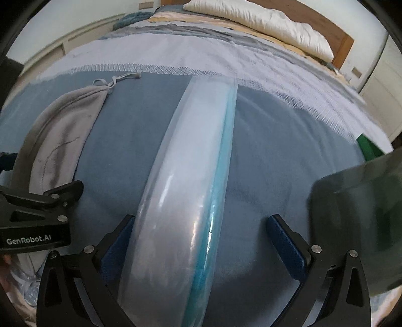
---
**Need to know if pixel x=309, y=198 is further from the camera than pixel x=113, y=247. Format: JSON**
{"estimate": true}

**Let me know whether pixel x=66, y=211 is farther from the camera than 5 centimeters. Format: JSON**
{"estimate": true}

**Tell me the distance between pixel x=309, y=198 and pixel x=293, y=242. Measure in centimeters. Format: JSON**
{"estimate_cm": 6.8}

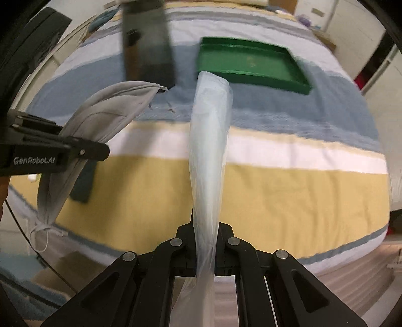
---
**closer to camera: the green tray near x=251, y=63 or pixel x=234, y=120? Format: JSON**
{"estimate": "pixel x=234, y=120"}

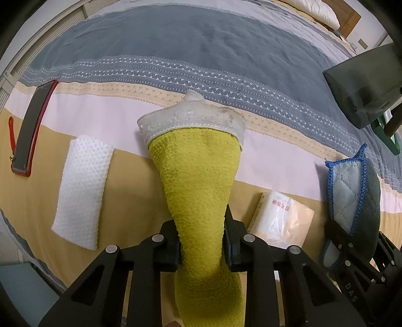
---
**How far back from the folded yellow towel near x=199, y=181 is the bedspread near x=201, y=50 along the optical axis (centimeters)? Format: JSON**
{"estimate_cm": 9.8}

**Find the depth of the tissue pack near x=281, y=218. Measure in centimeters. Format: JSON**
{"estimate_cm": 14.0}

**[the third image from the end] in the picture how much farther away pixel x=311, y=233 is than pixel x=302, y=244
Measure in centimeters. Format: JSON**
{"estimate_cm": 3.6}

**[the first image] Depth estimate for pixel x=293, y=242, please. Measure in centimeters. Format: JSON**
{"estimate_cm": 7.3}

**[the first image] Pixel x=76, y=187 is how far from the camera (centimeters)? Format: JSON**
{"estimate_cm": 9.3}

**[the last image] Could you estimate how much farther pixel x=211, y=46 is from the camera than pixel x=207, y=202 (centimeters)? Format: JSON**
{"estimate_cm": 10.6}

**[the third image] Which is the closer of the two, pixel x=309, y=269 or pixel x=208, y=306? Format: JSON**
{"estimate": "pixel x=309, y=269"}

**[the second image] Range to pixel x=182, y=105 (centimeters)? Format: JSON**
{"estimate_cm": 33.2}

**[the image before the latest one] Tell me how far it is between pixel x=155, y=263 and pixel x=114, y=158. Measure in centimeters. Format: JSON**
{"estimate_cm": 29.6}

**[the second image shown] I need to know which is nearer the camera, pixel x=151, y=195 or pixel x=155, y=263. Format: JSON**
{"estimate": "pixel x=155, y=263"}

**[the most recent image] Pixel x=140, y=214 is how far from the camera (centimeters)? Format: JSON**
{"estimate_cm": 14.9}

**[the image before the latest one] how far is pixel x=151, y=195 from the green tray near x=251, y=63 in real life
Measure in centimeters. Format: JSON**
{"estimate_cm": 48.2}

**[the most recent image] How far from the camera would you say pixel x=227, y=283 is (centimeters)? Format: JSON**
{"estimate_cm": 8.0}

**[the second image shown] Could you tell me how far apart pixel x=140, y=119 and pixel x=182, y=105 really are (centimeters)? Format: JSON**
{"estimate_cm": 10.3}

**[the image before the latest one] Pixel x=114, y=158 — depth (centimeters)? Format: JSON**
{"estimate_cm": 30.0}

